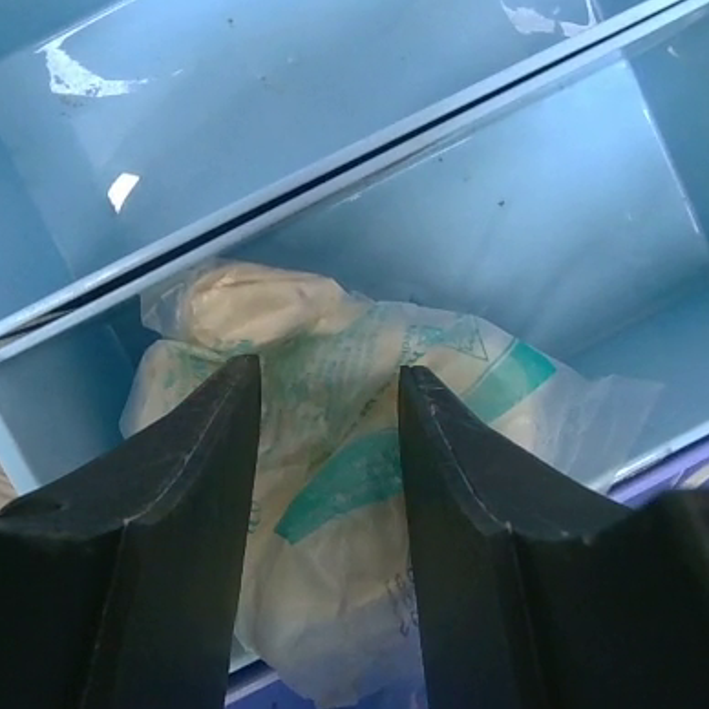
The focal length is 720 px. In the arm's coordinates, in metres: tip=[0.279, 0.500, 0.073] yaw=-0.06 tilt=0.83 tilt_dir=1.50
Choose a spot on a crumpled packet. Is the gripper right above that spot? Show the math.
Crumpled packet: at (245, 309)
Where the gripper would land: (325, 385)
Gap right in the image ≈ -0.016 m
Gap up in the image ≈ 0.016 m
Image right, in the arm's axes = (cos(yaw), sin(yaw)) = (cos(-0.06), sin(-0.06)) = (0.998, -0.060)
Image up, in the arm's axes = (-sin(yaw), cos(yaw)) = (0.060, 0.998)
Move = gap right · image right + gap up · image up = -0.016 · (0.998, -0.060) + 0.016 · (0.060, 0.998) = (-0.015, 0.017) m
New position = tip + move = (0.279, 0.500) + (-0.015, 0.017) = (0.264, 0.517) m
Distance to move = √((-0.015)² + 0.017²) = 0.023 m
Lined up (within 0.02 m)? 0.023 ≥ 0.02, so no
